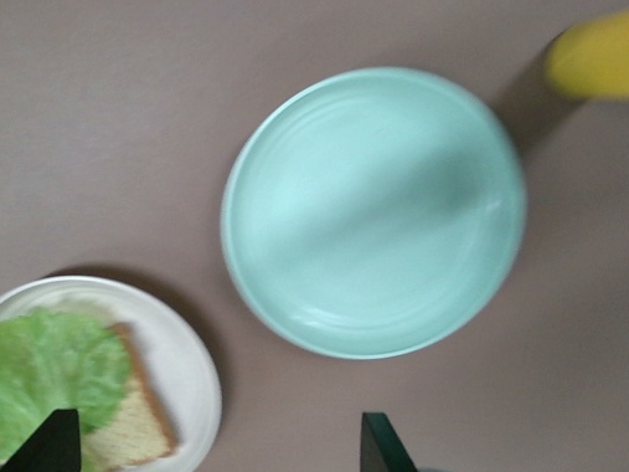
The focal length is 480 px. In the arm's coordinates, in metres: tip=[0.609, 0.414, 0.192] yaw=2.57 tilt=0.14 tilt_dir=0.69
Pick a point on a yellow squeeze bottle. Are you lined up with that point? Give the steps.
Yellow squeeze bottle: pixel (599, 59)
Going straight down, the gripper lands at: (250, 272)
Offset right in the picture ≈ 0.197 m
Offset up in the picture ≈ 0.134 m
Picture right, in the arm's axes = (cos(yaw), sin(yaw)) = (cos(2.57), sin(2.57)) = (-0.841, 0.541)
Picture up, in the arm's axes = (-sin(yaw), cos(yaw)) = (-0.541, -0.841)
Move = offset right * picture right + offset up * picture up = 0.197 * (-0.841, 0.541) + 0.134 * (-0.541, -0.841) = (-0.238, -0.006) m
Target = tip + move = (0.609, 0.414) + (-0.238, -0.006) = (0.371, 0.408) m
Distance to move = sqrt((-0.238)^2 + (-0.006)^2) = 0.238 m
Lined up (within 0.02 m)? 0.238 >= 0.02, so no
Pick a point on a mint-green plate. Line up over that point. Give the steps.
Mint-green plate: pixel (374, 208)
Going straight down, the gripper lands at: (250, 272)
Offset right in the picture ≈ 0.086 m
Offset up in the picture ≈ 0.042 m
Picture right, in the arm's axes = (cos(yaw), sin(yaw)) = (cos(2.57), sin(2.57)) = (-0.841, 0.541)
Picture up, in the arm's axes = (-sin(yaw), cos(yaw)) = (-0.541, -0.841)
Move = offset right * picture right + offset up * picture up = 0.086 * (-0.841, 0.541) + 0.042 * (-0.541, -0.841) = (-0.095, 0.011) m
Target = tip + move = (0.609, 0.414) + (-0.095, 0.011) = (0.514, 0.425) m
Distance to move = sqrt((-0.095)^2 + 0.011^2) = 0.096 m
Lined up before moving (within 0.02 m)? 0.096 >= 0.02, so no
